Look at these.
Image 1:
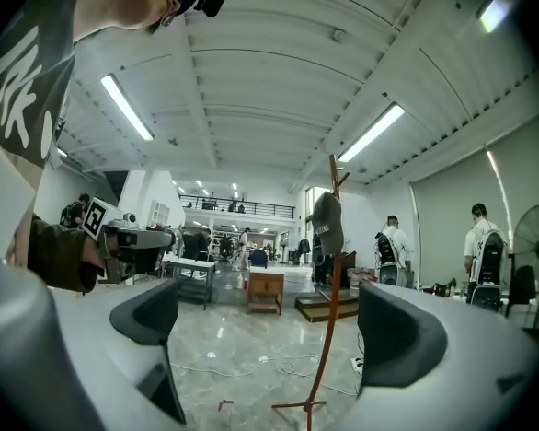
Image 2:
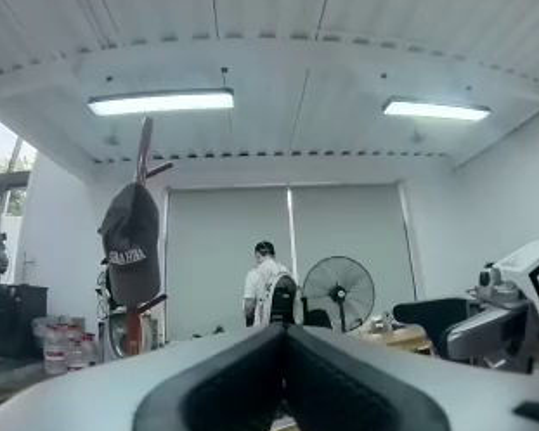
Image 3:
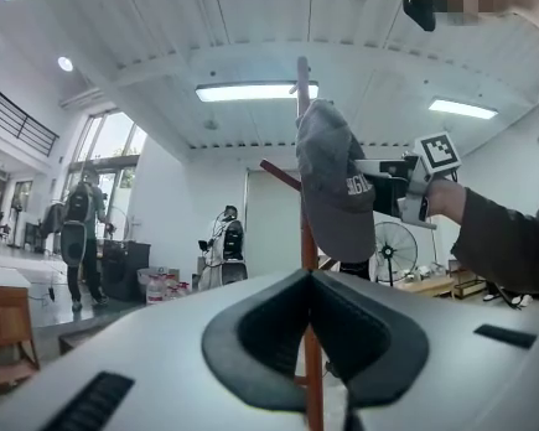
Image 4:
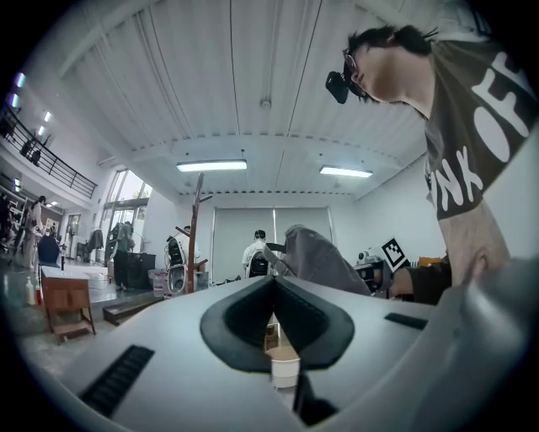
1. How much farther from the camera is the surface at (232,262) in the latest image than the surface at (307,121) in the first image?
1.50 metres
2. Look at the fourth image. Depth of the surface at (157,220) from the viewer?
3.13 metres
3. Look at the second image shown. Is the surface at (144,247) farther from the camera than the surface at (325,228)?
no
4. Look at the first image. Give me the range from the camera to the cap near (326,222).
0.60 metres
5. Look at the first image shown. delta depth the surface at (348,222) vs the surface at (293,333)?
2.44 metres
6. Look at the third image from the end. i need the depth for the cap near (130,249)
0.56 metres
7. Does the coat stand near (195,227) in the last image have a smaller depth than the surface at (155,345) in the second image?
yes
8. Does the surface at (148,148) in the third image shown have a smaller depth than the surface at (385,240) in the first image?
no
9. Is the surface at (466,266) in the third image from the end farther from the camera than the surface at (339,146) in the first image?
yes
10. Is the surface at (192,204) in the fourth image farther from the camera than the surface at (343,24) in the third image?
yes
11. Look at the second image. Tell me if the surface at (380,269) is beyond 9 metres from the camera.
no
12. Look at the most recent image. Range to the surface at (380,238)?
3.00 metres
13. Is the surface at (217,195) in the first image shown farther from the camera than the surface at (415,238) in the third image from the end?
yes
